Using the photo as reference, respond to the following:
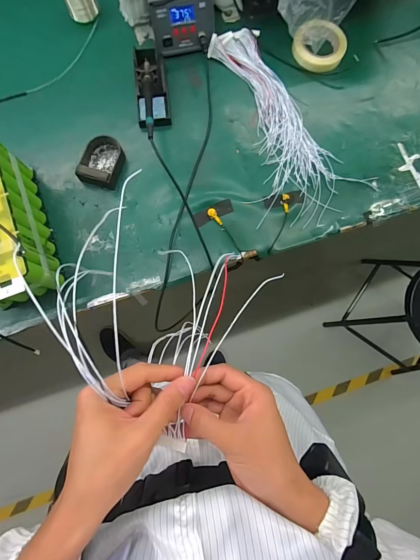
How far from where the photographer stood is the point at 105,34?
0.70 meters

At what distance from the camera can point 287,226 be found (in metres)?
0.62

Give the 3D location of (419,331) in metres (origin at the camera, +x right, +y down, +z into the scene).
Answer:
(0.636, 0.155, 0.924)

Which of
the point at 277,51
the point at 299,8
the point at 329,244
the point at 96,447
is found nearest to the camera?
the point at 96,447

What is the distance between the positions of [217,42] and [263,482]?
0.80 m

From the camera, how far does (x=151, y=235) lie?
62.3 centimetres

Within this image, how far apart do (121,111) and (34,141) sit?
194 millimetres

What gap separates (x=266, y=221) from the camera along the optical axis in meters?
0.62

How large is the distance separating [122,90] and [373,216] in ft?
2.02

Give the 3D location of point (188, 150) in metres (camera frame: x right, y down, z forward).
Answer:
(-0.046, -0.281, 0.659)

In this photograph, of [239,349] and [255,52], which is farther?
[239,349]

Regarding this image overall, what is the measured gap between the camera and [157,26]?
0.63 metres

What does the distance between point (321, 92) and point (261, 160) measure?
22.2cm

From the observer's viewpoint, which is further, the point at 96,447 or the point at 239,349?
the point at 239,349

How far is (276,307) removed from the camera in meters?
1.36

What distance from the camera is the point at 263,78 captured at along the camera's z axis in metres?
0.66

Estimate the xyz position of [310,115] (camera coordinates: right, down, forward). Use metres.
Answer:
(0.221, -0.362, 0.668)

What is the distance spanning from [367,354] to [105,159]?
1.23 metres

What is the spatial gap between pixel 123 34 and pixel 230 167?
1.334 ft

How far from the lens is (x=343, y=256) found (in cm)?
129.0

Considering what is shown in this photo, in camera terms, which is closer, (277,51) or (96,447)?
(96,447)

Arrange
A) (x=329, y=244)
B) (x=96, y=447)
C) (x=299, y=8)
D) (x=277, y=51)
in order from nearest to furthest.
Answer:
(x=96, y=447)
(x=299, y=8)
(x=277, y=51)
(x=329, y=244)

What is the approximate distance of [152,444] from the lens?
0.767 ft
